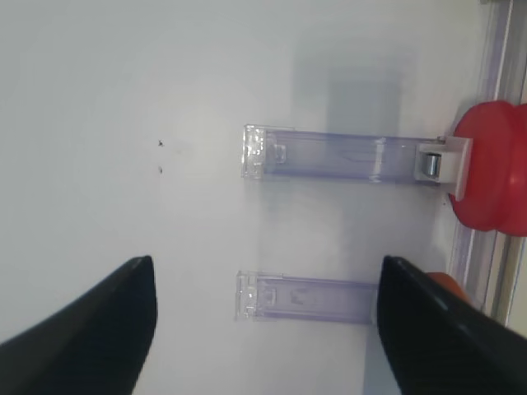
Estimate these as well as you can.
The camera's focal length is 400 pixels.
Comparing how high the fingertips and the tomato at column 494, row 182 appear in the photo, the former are lower.
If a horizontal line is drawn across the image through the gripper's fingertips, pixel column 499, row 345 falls below it.
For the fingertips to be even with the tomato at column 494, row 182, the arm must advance 0.11 metres.
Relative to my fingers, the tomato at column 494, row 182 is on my right.
